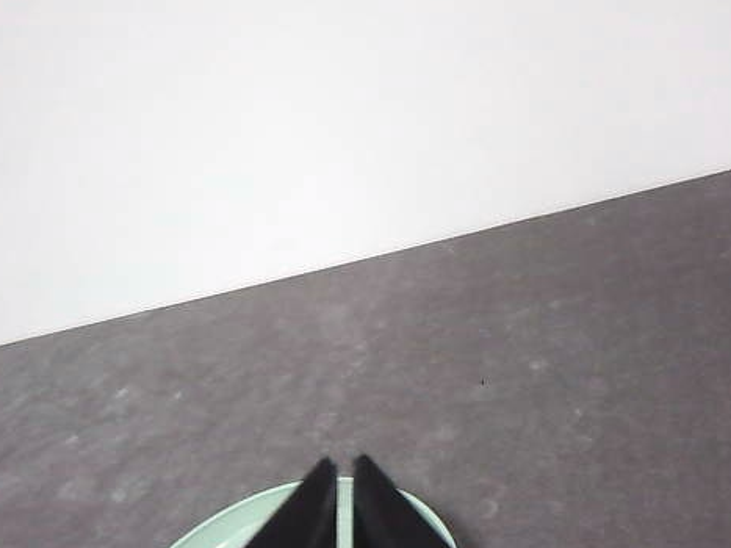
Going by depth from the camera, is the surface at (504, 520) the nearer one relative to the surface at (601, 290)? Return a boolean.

true

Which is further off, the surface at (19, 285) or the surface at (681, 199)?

the surface at (19, 285)

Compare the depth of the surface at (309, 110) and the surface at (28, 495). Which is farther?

the surface at (309, 110)

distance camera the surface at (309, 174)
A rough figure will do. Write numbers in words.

seventy-seven centimetres

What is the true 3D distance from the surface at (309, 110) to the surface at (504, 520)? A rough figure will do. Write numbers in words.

forty-nine centimetres

